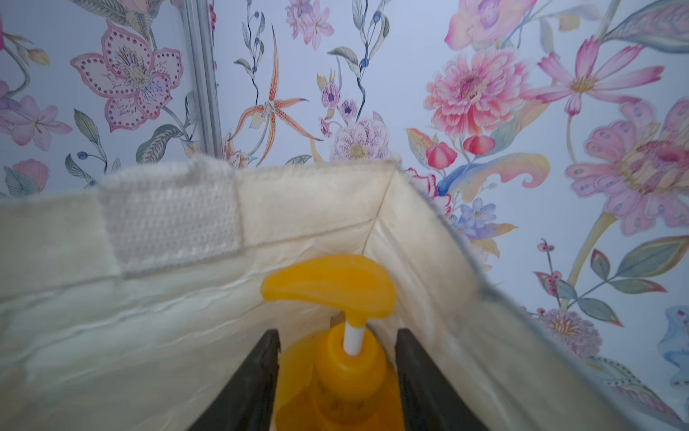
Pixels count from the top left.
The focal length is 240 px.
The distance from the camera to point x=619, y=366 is 36 cm.
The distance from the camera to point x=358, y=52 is 37 cm.
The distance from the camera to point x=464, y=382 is 8 cm.
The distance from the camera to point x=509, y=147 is 33 cm.
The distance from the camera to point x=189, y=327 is 9 cm.
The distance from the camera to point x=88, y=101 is 37 cm.
